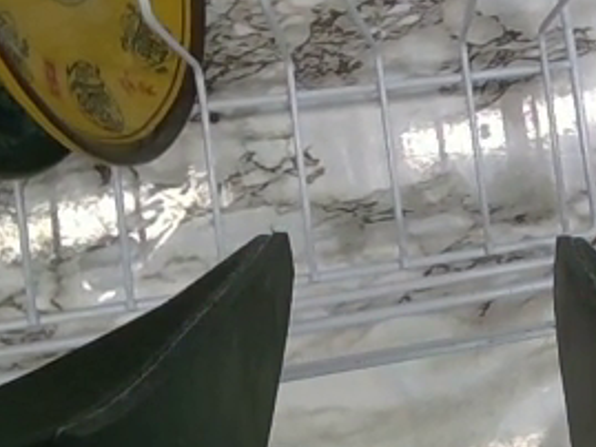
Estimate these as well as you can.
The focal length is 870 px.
If I drew a straight line from the surface at (426,304) to the surface at (120,308), how long would it be?
[A] 6.7 in
[B] 10.7 in
[C] 4.2 in
Answer: C
Depth reading at the surface at (258,111)?
[A] 7.7 in
[B] 4.7 in
[C] 2.9 in
[D] 12.6 in
Answer: D
What's the straight distance from the surface at (528,80) over to the surface at (238,410)?
[A] 102.0 in
[B] 21.1 in
[C] 46.4 in
[D] 9.6 in
Answer: D
I want to know how far the surface at (426,304) is from the camera.
[A] 21.5 in
[B] 12.6 in
Answer: B
